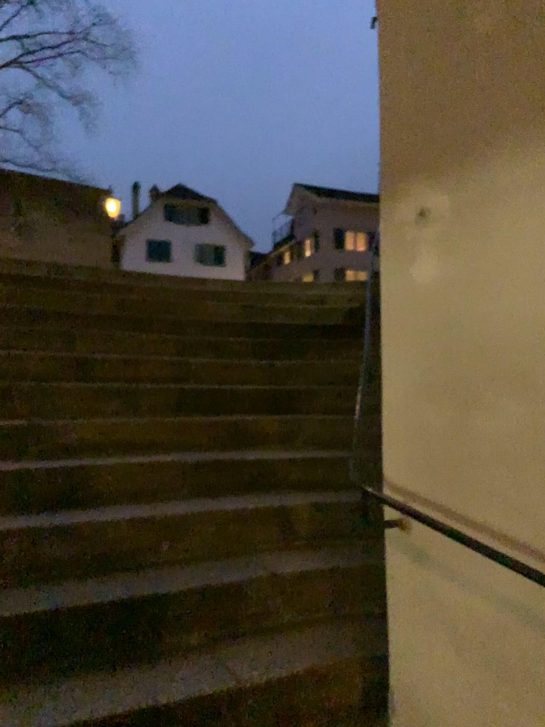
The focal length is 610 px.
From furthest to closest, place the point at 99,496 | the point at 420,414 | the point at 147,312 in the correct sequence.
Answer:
the point at 147,312
the point at 99,496
the point at 420,414

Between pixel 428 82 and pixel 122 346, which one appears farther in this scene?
pixel 122 346

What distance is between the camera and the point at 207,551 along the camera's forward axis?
2.33m

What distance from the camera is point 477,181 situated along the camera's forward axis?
1451mm

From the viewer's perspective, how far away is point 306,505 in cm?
269

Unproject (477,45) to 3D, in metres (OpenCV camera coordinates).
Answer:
(0.49, -0.74, 1.46)

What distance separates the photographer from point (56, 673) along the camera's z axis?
1746 millimetres

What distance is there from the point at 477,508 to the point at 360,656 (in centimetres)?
84

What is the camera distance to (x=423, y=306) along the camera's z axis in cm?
159

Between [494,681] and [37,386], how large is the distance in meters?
2.60

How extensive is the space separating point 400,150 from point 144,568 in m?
1.65

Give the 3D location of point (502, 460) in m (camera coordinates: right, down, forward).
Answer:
(0.52, 0.23, 1.36)

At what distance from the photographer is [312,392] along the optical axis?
12.3 feet

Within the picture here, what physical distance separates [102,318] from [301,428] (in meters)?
1.81

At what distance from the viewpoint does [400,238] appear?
66.2 inches

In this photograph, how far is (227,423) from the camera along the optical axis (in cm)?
329

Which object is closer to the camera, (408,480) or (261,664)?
(408,480)

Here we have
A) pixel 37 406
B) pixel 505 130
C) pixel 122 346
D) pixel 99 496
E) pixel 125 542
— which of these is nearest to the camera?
pixel 505 130

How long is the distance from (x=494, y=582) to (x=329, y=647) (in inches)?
32.2

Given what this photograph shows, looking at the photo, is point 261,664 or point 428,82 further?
point 261,664

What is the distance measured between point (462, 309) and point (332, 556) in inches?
49.4

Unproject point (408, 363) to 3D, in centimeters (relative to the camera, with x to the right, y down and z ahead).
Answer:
(37, 2, 163)

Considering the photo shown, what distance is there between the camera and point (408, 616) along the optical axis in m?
1.59
